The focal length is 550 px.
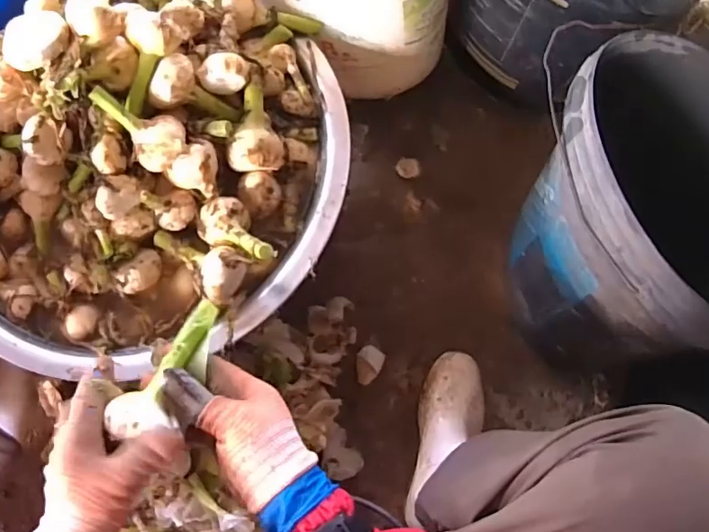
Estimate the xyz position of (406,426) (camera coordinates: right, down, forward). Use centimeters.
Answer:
(7.7, 21.0, 71.9)

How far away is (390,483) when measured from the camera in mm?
695

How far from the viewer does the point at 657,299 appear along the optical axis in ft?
1.438

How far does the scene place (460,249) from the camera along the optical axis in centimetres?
80.2

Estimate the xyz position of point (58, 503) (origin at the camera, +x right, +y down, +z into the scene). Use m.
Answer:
(-0.189, 0.164, 0.309)

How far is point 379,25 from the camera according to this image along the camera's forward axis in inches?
26.16

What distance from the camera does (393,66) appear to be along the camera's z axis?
750 millimetres

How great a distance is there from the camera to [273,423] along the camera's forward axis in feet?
1.225

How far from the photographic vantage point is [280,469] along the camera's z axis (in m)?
0.354

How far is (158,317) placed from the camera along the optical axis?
0.573m

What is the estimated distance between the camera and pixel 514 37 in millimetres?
724

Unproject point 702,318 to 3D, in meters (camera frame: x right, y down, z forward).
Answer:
(0.313, 0.044, 0.413)
